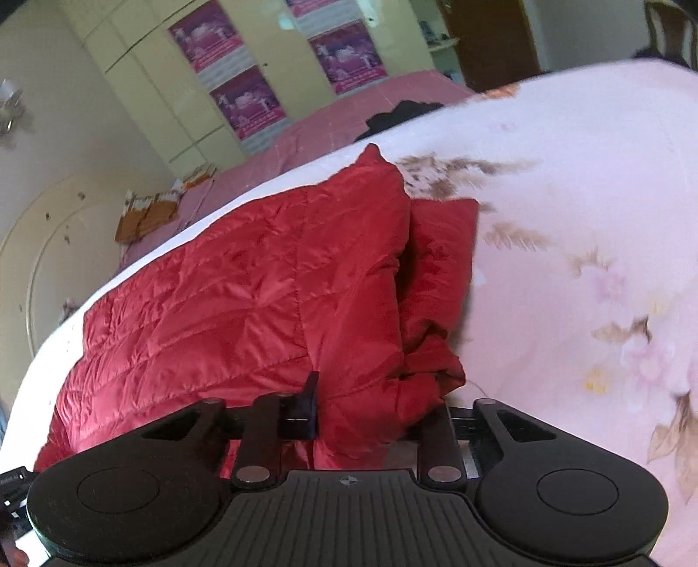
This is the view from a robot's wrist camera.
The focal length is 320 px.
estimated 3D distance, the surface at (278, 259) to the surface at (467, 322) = 13.1 cm
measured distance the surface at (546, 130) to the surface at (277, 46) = 213.6 cm
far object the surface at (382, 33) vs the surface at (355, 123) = the surface at (382, 33)
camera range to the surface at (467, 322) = 19.4 cm
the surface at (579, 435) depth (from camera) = 12.5 cm
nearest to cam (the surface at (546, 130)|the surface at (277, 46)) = the surface at (546, 130)
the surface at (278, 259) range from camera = 21.7 cm
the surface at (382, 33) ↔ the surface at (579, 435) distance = 240.9 cm
